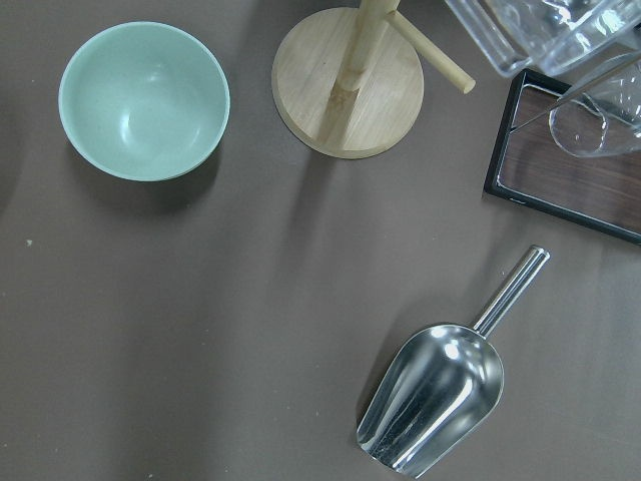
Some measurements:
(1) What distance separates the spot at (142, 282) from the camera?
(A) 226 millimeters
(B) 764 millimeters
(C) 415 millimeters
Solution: (C) 415 millimeters
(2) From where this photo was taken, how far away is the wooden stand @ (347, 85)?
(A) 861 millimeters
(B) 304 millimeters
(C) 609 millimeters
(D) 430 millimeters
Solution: (D) 430 millimeters
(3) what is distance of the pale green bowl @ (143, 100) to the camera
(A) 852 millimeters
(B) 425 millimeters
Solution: (B) 425 millimeters
